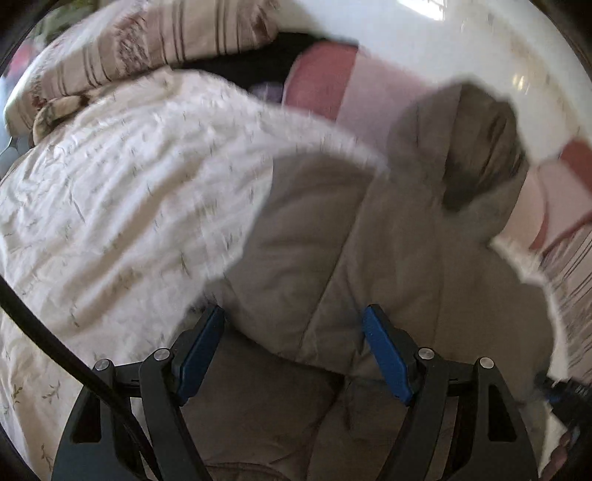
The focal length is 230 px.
In this image, the depth of the spot at pixel x=330, y=141 is roughly 13.3 inches.
Looking through the camera, the spot at pixel x=103, y=210 is about 6.5 inches away.
Looking through the camera, the spot at pixel x=120, y=259 is about 5.7 inches away.
From the viewpoint of this photo, the spot at pixel x=136, y=238 is 6.4 inches away.
Measured from the camera, the spot at pixel x=123, y=146 is 9.0 inches away.
